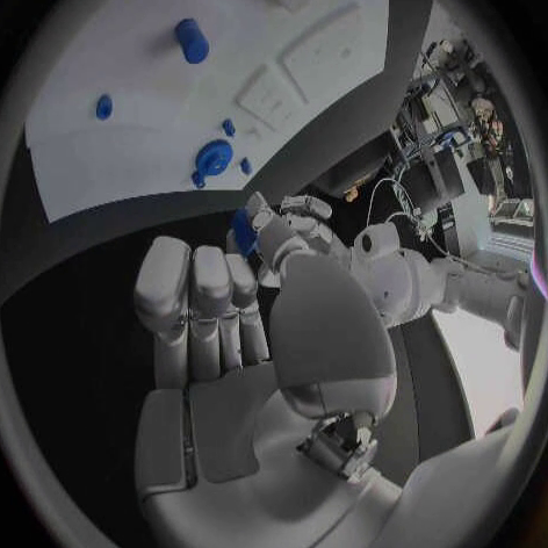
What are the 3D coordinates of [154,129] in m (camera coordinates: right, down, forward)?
(-0.123, -0.121, 0.107)

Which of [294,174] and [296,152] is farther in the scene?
[294,174]

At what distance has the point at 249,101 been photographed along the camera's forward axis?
0.466ft

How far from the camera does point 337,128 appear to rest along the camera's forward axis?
31.1cm

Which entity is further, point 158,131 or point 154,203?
point 154,203

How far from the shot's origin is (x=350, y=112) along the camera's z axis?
0.259 m

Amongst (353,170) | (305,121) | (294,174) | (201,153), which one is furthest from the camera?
(353,170)

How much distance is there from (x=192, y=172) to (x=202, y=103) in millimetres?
108

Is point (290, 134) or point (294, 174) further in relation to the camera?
point (294, 174)

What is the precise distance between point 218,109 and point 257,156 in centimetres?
14.5

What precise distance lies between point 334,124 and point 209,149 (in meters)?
0.298

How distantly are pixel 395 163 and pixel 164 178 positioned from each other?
153.5 cm

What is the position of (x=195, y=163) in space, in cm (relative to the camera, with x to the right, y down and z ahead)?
(-11.7, -13.4, 19.5)

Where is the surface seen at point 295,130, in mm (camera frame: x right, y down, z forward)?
(43, -220, 252)

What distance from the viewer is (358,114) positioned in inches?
10.81

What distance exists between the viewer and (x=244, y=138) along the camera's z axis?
0.210 m

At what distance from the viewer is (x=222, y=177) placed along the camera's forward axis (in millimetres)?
273

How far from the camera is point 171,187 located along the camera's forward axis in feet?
0.674

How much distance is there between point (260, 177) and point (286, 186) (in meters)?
0.204

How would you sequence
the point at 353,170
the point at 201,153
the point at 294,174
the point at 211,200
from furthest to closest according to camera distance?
the point at 353,170 → the point at 294,174 → the point at 211,200 → the point at 201,153

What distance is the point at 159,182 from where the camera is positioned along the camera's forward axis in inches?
7.03

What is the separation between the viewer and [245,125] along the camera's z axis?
18.5 cm

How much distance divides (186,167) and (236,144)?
8.3 centimetres
